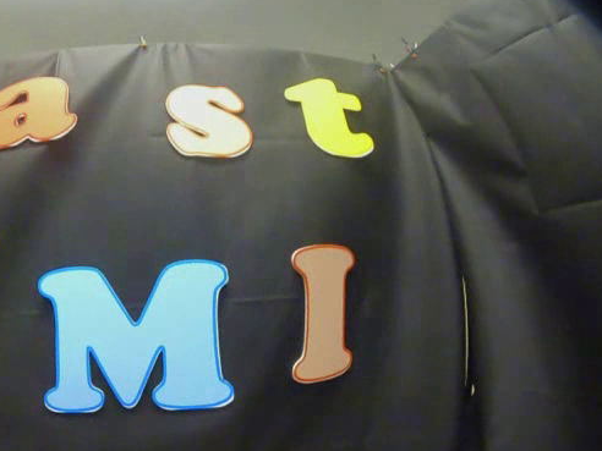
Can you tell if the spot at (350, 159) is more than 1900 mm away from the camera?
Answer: no
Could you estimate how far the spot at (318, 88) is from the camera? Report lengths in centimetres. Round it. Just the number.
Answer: 106
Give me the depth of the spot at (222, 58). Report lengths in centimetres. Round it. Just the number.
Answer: 100
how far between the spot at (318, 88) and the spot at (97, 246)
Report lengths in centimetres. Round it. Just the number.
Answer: 77
